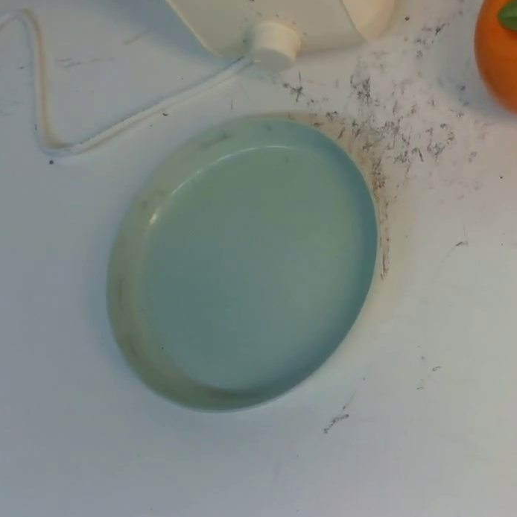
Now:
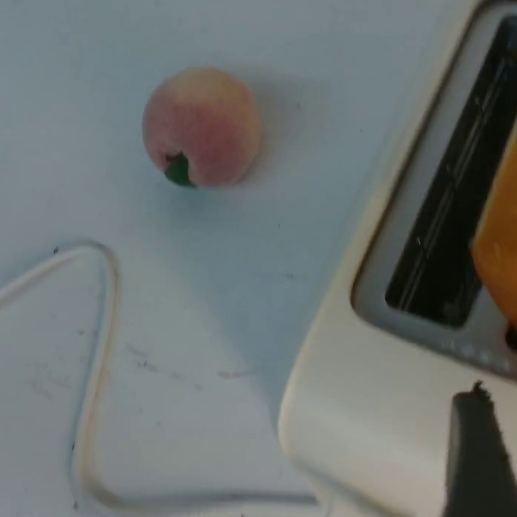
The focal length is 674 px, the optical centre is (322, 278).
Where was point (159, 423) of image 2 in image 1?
[90, 91]
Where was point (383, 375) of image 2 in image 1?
out of view
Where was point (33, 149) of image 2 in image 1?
out of view
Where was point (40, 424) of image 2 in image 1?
[10, 131]
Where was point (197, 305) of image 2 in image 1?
[97, 11]
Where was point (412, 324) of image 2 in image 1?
out of view
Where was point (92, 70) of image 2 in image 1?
out of view
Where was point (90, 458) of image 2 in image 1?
[50, 133]
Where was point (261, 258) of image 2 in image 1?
out of view
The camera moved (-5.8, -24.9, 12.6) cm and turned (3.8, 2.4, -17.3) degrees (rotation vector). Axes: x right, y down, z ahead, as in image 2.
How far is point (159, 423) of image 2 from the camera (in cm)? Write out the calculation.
Match in image 1: (90, 91)
Lens distortion: small
Corrected for the turn = (90, 91) rotated by (-3.8, -2.4, 17.3) degrees = (123, 72)
Shift in y = 72 - 423 = -351 px
Pixels from centre = 72 - 278 = -206 px
Depth = (focal length * move down - pixels from centre * move ahead) / shift = (674 * (-24.9) - (-206) * 12.6) / (-351) = (-16782.6 - (-2595.6)) / (-351) = -14187 / (-351) = 40.4 cm
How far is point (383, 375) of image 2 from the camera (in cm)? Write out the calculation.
Match in image 1: out of view, so can't triangulate
Depth by eye: about 21.6 cm
